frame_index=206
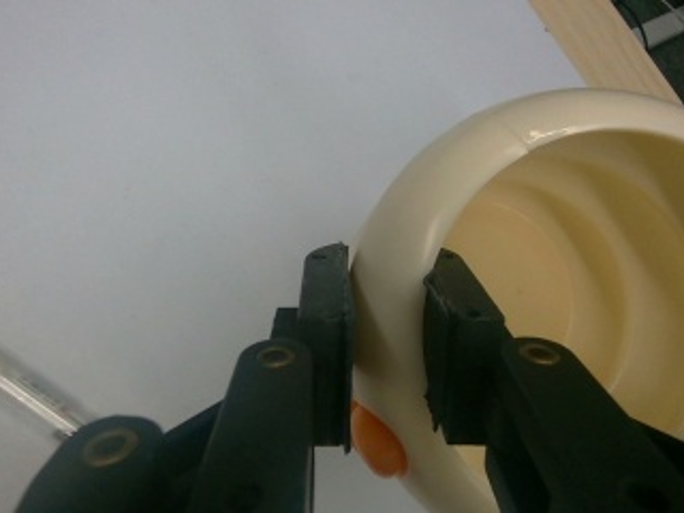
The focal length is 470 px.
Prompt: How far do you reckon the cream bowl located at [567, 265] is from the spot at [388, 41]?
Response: Approximately 0.169 m

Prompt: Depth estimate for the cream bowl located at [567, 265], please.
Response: Approximately 0.178 m

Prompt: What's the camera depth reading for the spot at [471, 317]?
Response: Approximately 0.077 m

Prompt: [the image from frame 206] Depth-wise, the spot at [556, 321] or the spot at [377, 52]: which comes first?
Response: The spot at [556, 321]

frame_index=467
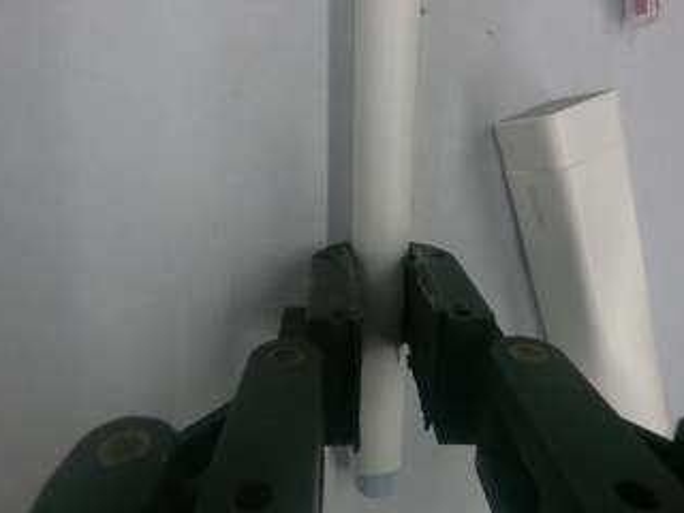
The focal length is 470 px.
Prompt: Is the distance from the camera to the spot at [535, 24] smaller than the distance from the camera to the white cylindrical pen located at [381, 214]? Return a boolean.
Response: False

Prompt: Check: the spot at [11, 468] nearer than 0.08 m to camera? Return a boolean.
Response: False

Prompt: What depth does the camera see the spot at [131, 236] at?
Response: Approximately 0.095 m

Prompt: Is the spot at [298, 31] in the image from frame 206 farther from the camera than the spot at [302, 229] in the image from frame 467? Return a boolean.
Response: True

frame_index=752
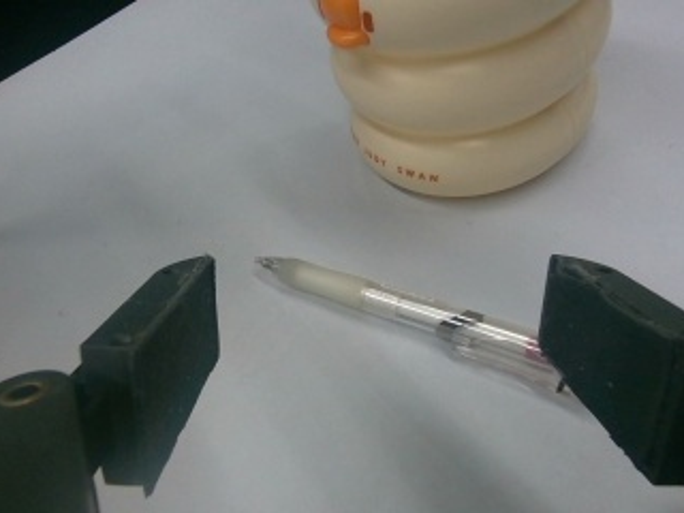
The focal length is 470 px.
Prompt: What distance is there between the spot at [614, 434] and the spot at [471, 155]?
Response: Approximately 0.114 m

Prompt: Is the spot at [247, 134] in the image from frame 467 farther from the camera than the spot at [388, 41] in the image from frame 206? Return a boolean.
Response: False

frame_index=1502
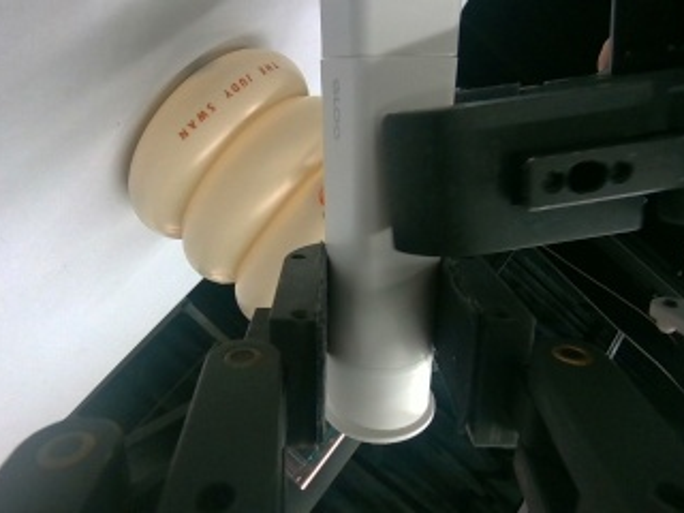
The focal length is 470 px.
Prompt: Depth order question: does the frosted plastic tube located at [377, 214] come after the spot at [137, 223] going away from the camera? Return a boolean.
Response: False

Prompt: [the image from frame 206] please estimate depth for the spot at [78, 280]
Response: Approximately 0.199 m

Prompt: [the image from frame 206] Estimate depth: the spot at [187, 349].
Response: Approximately 0.204 m

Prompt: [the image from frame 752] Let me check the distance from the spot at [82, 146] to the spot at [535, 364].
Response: Approximately 0.306 m

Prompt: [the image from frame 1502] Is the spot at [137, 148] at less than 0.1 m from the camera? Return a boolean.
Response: False

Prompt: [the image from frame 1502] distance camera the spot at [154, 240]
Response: Approximately 0.280 m

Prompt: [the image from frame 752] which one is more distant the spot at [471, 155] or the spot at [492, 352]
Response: The spot at [471, 155]

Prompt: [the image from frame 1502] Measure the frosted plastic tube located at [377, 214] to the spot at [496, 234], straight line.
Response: Approximately 0.026 m

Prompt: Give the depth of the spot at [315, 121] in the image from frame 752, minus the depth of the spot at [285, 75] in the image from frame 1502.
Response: 0.061 m

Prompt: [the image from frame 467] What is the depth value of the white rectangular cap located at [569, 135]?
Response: Approximately 0.094 m

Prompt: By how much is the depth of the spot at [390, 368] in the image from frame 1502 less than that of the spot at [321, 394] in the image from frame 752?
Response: 0.067 m

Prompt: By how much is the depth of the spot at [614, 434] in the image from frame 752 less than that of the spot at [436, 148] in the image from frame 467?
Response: 0.032 m

